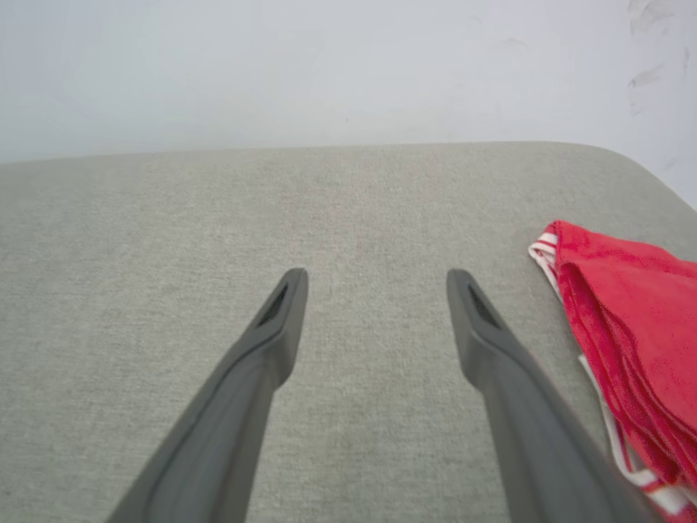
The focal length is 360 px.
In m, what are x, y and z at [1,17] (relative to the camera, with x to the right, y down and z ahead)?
(-0.476, -0.333, 0.477)

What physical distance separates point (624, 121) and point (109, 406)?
689 millimetres

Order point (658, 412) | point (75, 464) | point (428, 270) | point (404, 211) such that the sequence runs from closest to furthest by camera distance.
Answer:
point (658, 412), point (75, 464), point (428, 270), point (404, 211)

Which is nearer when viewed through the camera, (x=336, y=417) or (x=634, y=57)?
(x=336, y=417)

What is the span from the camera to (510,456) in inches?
2.52

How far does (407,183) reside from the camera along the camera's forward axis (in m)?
0.315

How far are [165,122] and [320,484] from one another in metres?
0.580

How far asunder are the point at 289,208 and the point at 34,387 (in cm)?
19.0

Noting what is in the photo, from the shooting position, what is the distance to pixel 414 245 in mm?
249

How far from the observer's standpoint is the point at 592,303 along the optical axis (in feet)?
0.596

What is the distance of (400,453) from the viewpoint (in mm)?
158

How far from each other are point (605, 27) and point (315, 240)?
0.492 metres

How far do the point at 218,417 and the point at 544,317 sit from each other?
194mm

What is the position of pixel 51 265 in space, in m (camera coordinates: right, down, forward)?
(-0.212, 0.003, 0.261)

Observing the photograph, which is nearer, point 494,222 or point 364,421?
point 364,421

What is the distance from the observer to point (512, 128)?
52.7 centimetres

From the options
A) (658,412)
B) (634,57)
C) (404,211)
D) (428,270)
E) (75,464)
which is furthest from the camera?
(634,57)

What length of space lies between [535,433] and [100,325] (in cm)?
23.8

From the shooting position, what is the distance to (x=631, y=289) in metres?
0.172

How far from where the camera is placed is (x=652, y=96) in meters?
0.476

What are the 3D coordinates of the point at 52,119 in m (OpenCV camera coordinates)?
(-0.468, -0.225, 0.571)

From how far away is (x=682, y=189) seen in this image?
0.567m

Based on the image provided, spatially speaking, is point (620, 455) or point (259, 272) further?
point (259, 272)
